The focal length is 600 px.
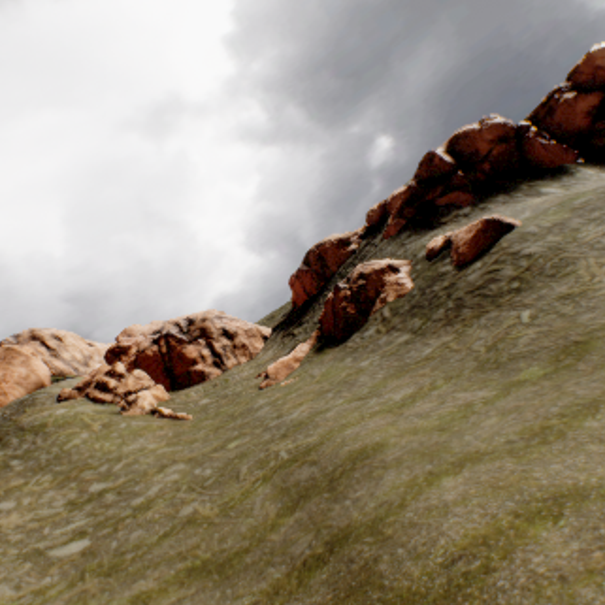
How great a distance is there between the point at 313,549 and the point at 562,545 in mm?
5202

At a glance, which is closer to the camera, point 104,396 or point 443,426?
point 443,426

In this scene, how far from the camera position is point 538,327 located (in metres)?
18.9

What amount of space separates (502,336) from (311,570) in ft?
36.9

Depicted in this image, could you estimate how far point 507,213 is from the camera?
30.9 m

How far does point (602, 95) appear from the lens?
40759 millimetres

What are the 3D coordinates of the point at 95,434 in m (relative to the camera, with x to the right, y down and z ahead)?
(-10.46, 6.63, 29.30)

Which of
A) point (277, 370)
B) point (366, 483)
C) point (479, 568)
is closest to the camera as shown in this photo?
point (479, 568)

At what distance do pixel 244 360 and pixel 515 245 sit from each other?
75.8 ft

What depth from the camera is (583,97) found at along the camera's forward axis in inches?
1622

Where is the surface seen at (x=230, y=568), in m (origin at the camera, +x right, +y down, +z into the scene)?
(-1.63, 5.85, 13.17)

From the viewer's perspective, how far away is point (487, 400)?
15571 mm

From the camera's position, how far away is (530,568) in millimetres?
7860

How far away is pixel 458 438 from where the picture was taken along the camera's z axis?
1371 cm

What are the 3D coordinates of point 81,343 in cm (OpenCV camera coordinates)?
(-2779, 527, 7305)

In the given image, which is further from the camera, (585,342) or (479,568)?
(585,342)

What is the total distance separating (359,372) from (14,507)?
1471cm

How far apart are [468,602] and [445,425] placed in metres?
7.22

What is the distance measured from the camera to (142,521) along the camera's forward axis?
60.5 ft

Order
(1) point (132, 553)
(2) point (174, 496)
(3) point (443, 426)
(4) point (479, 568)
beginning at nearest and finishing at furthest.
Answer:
(4) point (479, 568), (3) point (443, 426), (1) point (132, 553), (2) point (174, 496)

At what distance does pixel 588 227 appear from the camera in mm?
23957

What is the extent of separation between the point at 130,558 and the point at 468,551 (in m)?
10.6

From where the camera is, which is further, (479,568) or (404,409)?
(404,409)
